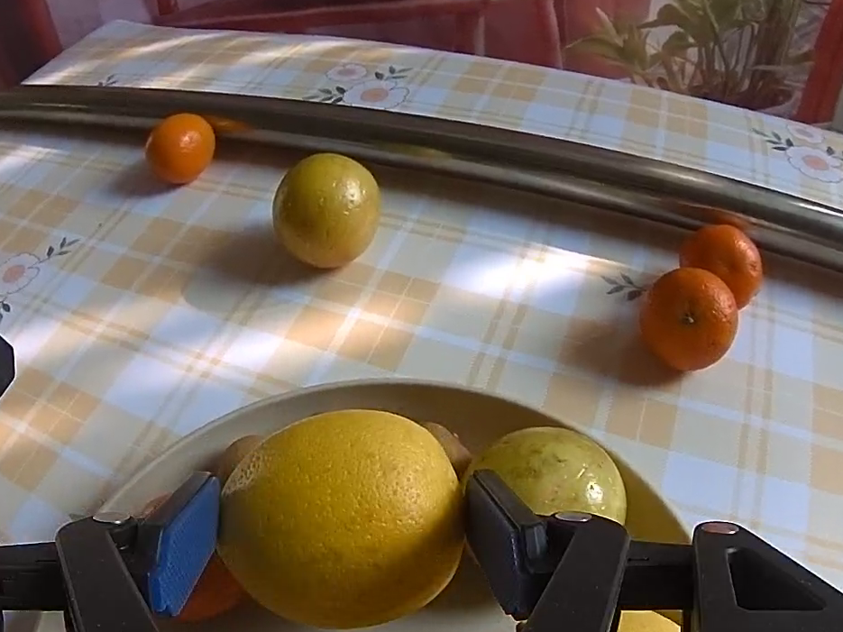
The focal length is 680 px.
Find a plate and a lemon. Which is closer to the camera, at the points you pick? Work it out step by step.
Plate: pixel (462, 631), depth ≈ 18.3 cm
Lemon: pixel (341, 517), depth ≈ 12.1 cm
Compare the depths: 12.1 < 18.3
Answer: lemon
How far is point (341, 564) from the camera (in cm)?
12.0
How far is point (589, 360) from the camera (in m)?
0.247
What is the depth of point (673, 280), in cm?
22.6
